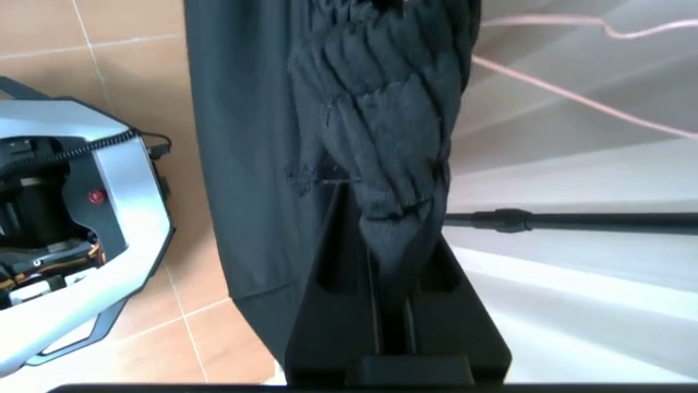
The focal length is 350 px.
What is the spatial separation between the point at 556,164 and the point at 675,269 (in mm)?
251

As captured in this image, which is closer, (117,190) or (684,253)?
(684,253)

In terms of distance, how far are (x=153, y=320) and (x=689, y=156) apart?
1.268m

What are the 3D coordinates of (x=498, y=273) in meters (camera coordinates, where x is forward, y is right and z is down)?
(0.948, 0.417, 0.203)

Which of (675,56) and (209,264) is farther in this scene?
(209,264)

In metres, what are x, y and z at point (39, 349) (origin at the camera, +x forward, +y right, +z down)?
(0.719, -0.634, 0.313)

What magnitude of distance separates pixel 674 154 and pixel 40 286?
119.5cm

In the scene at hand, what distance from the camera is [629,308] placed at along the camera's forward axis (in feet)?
2.045

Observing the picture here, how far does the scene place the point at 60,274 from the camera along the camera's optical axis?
2.564 ft

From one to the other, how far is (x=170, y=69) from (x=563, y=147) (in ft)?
3.561

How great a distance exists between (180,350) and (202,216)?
1.351 feet

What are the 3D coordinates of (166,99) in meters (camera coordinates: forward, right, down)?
(1.068, -0.549, -0.302)

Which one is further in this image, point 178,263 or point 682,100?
point 178,263

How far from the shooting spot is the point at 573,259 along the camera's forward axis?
71.2 centimetres

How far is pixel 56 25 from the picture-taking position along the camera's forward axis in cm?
97.4

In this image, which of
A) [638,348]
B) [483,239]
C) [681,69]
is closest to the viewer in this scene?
[681,69]

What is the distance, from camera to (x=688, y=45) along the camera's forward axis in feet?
1.469

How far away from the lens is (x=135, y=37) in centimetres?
104.5

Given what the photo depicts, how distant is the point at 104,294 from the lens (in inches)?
30.04

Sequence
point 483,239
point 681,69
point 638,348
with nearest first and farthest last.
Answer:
point 681,69 < point 638,348 < point 483,239

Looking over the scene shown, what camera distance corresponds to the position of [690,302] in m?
0.526

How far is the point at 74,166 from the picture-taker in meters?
0.785

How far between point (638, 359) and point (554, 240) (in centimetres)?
25.0
